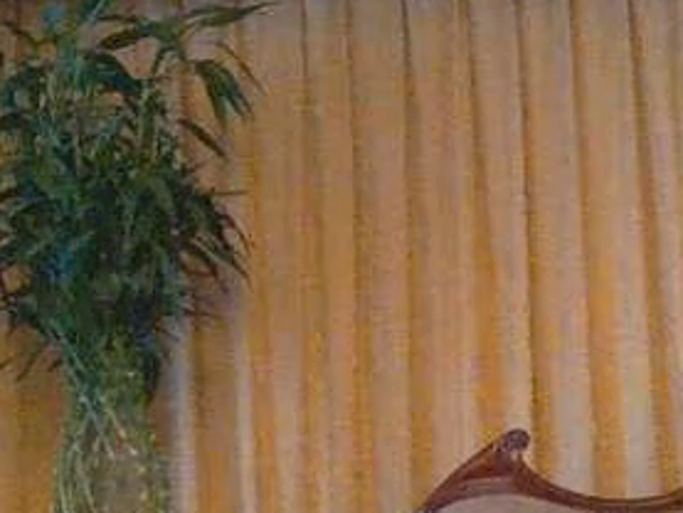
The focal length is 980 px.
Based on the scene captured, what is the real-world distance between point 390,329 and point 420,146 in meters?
0.580

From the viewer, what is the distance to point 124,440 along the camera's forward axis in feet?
7.929

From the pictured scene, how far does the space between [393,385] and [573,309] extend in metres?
0.604

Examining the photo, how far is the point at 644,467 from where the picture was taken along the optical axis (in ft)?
9.448

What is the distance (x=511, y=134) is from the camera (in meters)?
3.042

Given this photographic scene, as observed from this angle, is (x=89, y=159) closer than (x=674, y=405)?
Yes

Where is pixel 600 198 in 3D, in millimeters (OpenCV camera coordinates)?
(797, -176, 2974)

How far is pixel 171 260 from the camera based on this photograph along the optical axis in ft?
8.027

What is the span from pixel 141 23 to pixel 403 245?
101.0 cm

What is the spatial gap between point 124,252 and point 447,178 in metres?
1.097

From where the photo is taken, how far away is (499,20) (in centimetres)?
309.4

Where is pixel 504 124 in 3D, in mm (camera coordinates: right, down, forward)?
(509, -407, 3050)

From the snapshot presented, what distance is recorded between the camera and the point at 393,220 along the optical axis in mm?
3072

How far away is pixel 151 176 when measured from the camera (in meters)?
2.376

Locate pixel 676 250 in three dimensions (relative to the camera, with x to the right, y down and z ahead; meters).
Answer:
(1.020, -0.018, 2.911)

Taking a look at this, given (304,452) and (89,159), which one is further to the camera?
(304,452)

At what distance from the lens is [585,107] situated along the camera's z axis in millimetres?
3016

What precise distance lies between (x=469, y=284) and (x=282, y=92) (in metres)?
0.860

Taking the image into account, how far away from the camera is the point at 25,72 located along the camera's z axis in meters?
2.506

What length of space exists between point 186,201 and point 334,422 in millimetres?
925

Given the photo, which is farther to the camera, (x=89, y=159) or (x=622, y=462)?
(x=622, y=462)
